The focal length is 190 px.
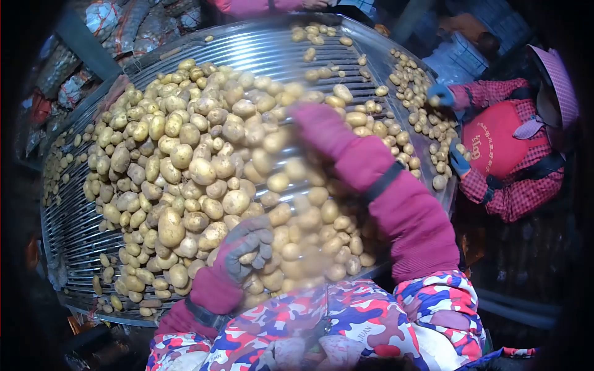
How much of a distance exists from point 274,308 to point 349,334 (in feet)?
0.461

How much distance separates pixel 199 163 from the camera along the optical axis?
347 mm

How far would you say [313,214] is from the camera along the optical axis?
0.405 m

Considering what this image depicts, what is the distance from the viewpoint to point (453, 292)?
0.483 ft

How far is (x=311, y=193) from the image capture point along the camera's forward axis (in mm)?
461

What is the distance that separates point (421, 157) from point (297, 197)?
19.23 inches

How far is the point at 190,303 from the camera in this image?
27.1cm

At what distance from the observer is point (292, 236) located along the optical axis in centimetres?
42.3

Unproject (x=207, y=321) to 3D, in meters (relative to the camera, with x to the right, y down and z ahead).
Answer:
(-0.170, 0.256, 0.260)

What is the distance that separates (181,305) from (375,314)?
347 mm

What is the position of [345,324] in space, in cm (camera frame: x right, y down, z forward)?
(4.6, 13.4, 14.3)

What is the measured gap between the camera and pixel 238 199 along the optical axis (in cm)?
39.6

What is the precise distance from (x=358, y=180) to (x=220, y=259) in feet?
0.920

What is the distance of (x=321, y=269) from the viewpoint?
1.407ft

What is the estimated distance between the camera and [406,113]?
579 mm

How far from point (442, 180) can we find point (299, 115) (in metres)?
0.514

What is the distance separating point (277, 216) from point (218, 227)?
0.441 ft

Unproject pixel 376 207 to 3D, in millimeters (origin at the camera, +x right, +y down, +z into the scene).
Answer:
(128, 36, 289)
